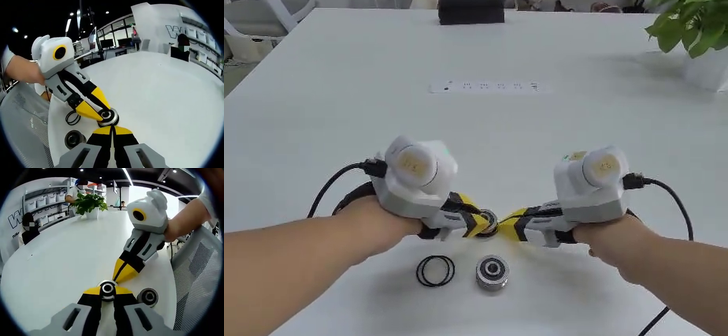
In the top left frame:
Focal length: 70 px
1. From this vantage point, how far off is the held metal wheel at x=107, y=116?
(1) 130 millimeters (2) 259 millimeters
1
2. Let me know the depth of point x=173, y=89.
(1) 41 millimeters (2) 179 millimeters (3) 371 millimeters (4) 86 millimeters
2
3. How far from the camera would you say point x=160, y=47 is?
(1) 1399 millimeters (2) 666 millimeters
1
